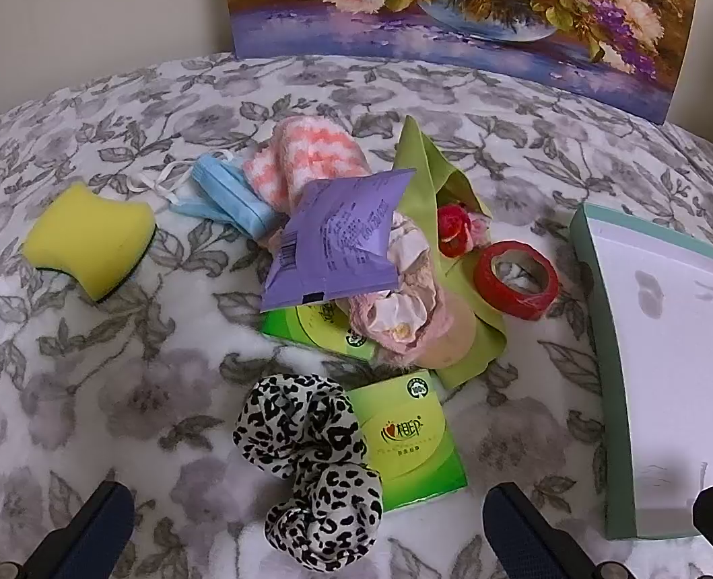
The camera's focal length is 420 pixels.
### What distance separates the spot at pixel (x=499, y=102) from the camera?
about 16.2 inches

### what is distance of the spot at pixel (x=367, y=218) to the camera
about 7.5 inches

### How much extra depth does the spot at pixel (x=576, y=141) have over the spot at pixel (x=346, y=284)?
about 8.0 inches

